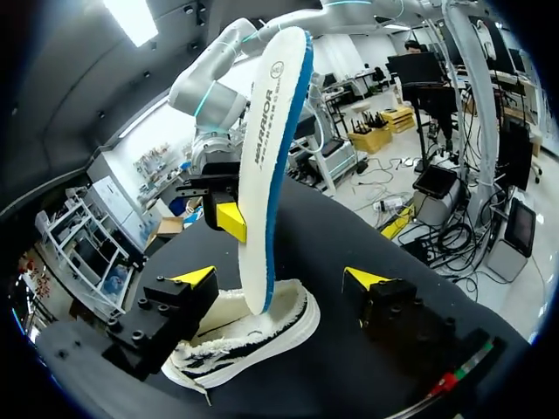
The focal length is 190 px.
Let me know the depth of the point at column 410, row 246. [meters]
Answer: The camera is 0.777 m from the point at column 410, row 246.
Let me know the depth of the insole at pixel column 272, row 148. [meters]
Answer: The camera is 0.097 m from the insole at pixel column 272, row 148.
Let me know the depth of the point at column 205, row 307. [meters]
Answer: The camera is 0.086 m from the point at column 205, row 307.
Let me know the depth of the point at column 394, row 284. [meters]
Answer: The camera is 0.067 m from the point at column 394, row 284.
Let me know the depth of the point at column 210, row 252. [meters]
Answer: The camera is 0.424 m from the point at column 210, row 252.
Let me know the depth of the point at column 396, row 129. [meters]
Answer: The camera is 1.981 m from the point at column 396, row 129.
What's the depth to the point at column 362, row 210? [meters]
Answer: The point at column 362, row 210 sits about 1.336 m away.
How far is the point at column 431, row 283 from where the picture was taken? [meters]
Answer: Maybe 0.145 m.
